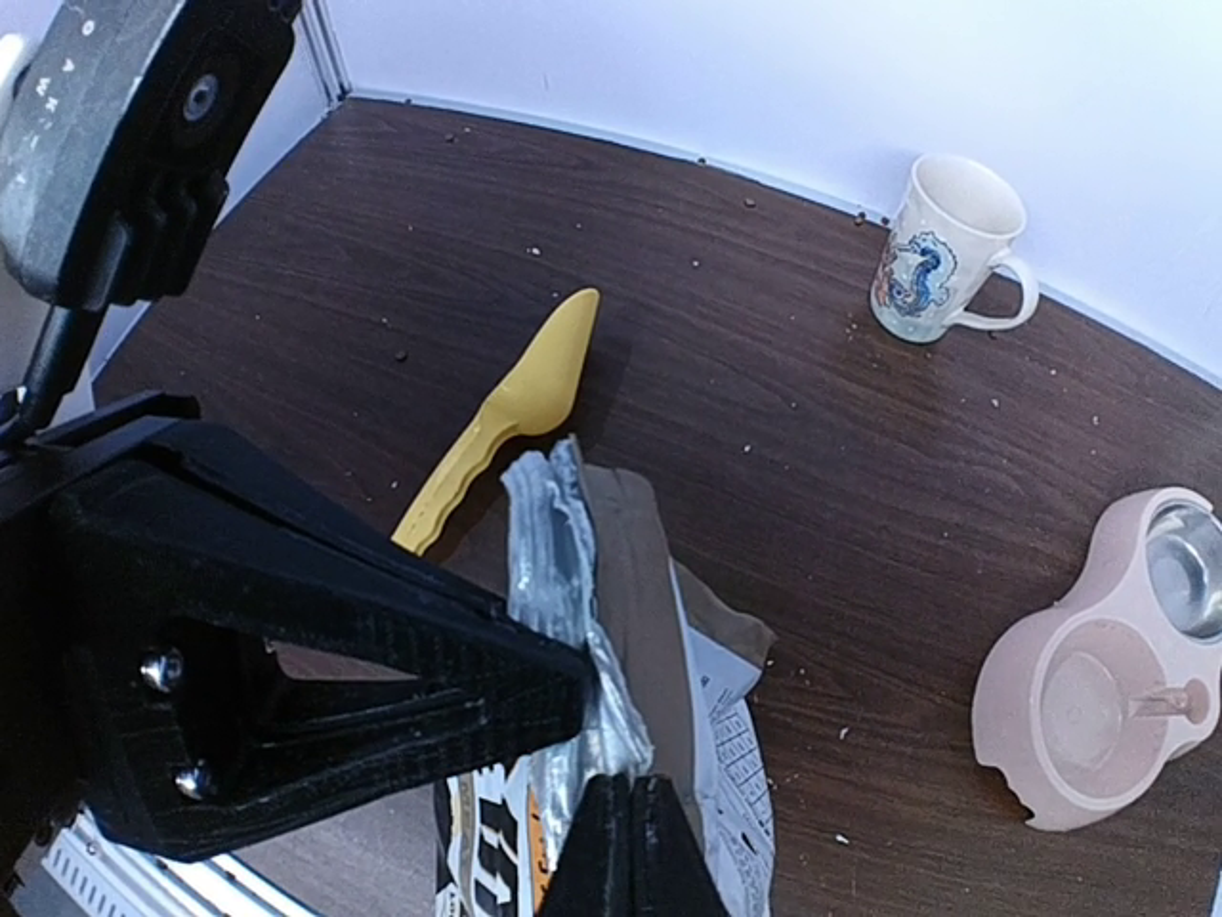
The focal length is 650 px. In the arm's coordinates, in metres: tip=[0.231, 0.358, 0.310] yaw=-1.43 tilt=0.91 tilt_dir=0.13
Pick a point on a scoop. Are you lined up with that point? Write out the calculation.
Scoop: at (531, 400)
Spot straight below the gripper: (628, 785)
Error right in the image ~ -0.058 m
Error up in the image ~ 0.237 m
Image right, in the arm's axes = (cos(yaw), sin(yaw)) = (cos(-1.43), sin(-1.43)) = (0.140, -0.990)
Image up, in the arm's axes = (-sin(yaw), cos(yaw)) = (0.990, 0.140)
Move = error right * image right + error up * image up = -0.058 * (0.140, -0.990) + 0.237 * (0.990, 0.140) = (0.227, 0.091) m
Target = tip + move = (0.231, 0.358) + (0.227, 0.091) = (0.458, 0.449) m
Distance to move = sqrt(0.227**2 + 0.091**2) = 0.245 m
Lined up (within 0.02 m)? 0.245 >= 0.02, so no
